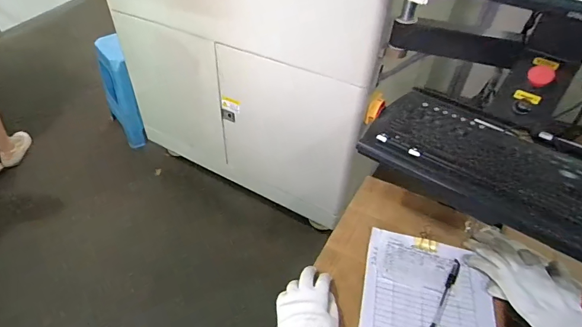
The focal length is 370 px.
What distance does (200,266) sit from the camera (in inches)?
60.54

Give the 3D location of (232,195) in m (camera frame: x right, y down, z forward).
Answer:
(-0.255, 0.138, 1.544)

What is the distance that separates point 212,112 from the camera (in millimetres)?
1304

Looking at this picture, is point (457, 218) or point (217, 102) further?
point (217, 102)

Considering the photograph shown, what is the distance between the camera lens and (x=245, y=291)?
1.51m

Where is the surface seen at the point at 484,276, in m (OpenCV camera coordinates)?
(0.334, 0.197, 0.671)

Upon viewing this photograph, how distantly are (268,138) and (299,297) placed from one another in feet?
2.39

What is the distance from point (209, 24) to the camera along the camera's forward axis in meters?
1.08

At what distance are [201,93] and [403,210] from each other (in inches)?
31.94

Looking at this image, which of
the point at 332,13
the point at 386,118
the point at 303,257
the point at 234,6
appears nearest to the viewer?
the point at 386,118

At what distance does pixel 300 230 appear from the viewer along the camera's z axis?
1461 mm

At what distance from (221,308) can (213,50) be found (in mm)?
1027

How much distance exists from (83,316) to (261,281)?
726mm

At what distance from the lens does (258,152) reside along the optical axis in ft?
4.35

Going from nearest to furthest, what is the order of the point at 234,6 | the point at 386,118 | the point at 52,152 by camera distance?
the point at 386,118, the point at 234,6, the point at 52,152

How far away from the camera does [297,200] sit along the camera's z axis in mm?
1388

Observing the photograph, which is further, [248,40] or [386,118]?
[248,40]

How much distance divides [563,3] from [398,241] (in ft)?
1.53

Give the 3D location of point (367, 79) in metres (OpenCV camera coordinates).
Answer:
(0.188, -0.209, 0.947)

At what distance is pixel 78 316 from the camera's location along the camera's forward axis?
1379 millimetres

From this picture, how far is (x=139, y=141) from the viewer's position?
1756 mm

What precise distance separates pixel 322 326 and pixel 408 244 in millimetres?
252

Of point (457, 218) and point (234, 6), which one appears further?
point (234, 6)
